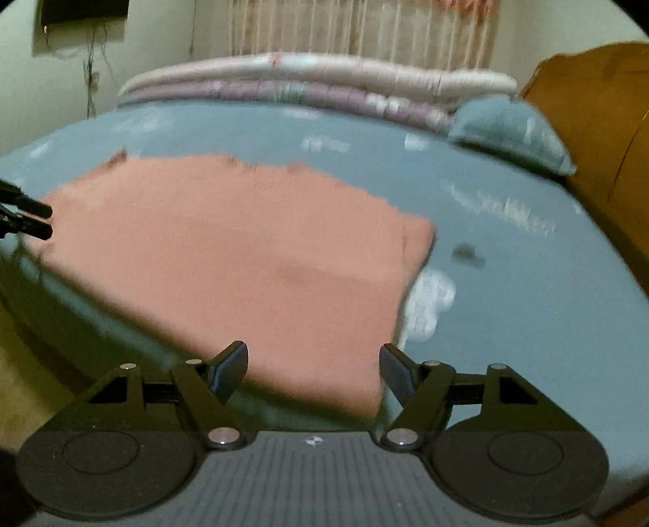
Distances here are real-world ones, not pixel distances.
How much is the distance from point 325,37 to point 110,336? It's about 271.3 cm.
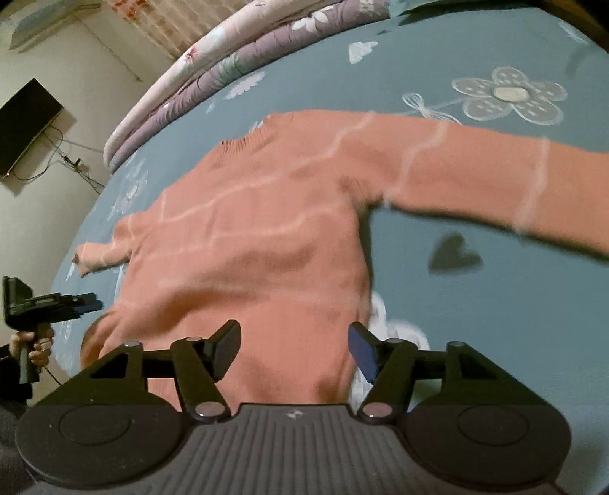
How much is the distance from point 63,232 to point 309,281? It's about 197.8 cm.
